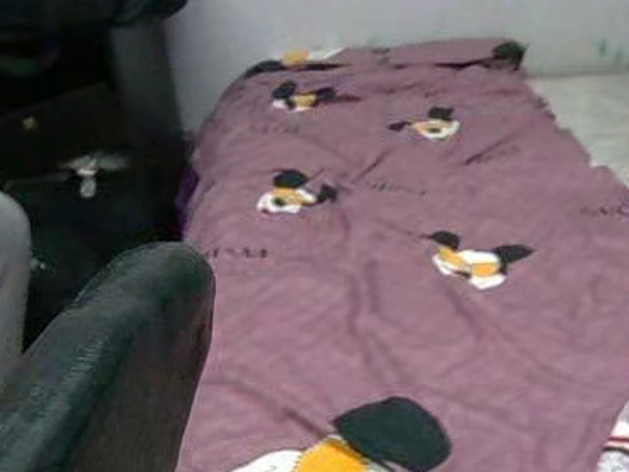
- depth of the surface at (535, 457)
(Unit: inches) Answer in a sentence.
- The camera is separated from the surface at (535, 457) by 20.9 inches.
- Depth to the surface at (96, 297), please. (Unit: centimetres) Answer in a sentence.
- Seen from the camera, the surface at (96, 297) lies at a depth of 8.1 centimetres.
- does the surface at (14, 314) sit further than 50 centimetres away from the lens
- yes
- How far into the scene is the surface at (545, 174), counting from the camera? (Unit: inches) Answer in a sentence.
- In this image, the depth of the surface at (545, 174) is roughly 38.9 inches.
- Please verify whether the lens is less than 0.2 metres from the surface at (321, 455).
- no
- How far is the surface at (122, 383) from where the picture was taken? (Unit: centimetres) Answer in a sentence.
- The surface at (122, 383) appears at a camera distance of 7.0 centimetres.
